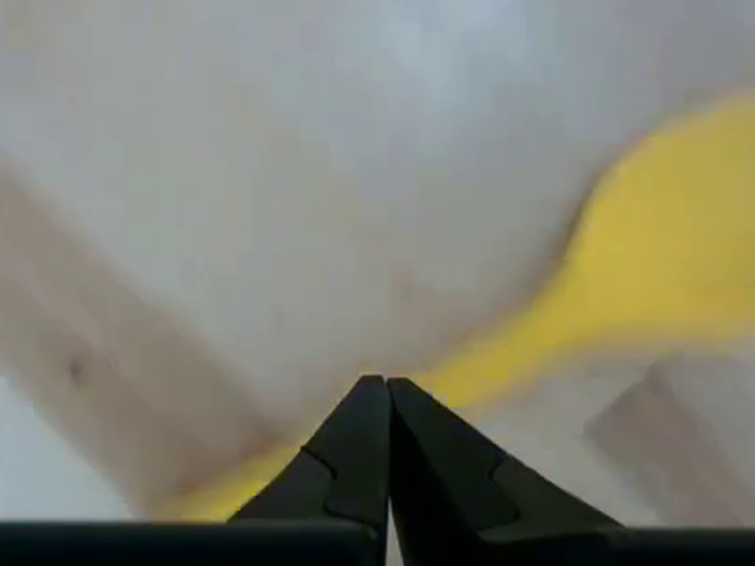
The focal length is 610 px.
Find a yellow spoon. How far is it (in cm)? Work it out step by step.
Pixel: (739, 215)
Edges: (622, 159), (692, 344)
Size in the image = √((692 − 622)² + (344 − 159)²) = 198 px
Physical size ≈ 4.5 cm
Distance = focal length × physical size ÷ size in the image = 610 × 4.5 ÷ 198 = 13.9 cm
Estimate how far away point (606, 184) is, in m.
0.13
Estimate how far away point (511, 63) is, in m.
0.13
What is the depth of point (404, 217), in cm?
13.7
